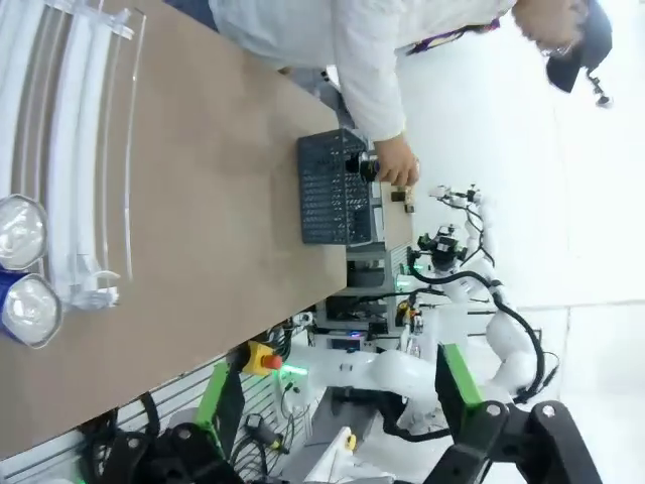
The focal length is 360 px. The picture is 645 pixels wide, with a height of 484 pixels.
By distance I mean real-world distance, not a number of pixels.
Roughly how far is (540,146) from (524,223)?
0.93 meters

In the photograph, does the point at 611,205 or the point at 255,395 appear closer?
the point at 255,395

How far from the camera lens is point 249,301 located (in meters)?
0.70

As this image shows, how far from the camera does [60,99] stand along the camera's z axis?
31.3 centimetres

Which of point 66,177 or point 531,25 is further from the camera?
point 531,25

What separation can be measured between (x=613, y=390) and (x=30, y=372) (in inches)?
199.97

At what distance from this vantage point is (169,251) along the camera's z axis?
0.51m

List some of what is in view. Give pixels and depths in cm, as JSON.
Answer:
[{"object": "white dispenser", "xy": [81, 151], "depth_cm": 35.2}, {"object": "basket", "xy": [334, 193], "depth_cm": 87.6}]

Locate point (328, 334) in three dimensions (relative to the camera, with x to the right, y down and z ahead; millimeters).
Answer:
(-16, 650, 3175)

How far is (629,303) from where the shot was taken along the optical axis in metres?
3.22

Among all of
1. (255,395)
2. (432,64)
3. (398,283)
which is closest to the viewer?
(255,395)

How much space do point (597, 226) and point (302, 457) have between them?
4.00 metres

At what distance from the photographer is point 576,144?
3416mm

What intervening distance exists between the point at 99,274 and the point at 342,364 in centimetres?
76.7

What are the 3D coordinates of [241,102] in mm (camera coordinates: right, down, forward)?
(-178, -318, 671)

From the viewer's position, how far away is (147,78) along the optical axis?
17.52 inches

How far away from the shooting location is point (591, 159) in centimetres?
335.5

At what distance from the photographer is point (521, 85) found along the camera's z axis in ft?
11.81
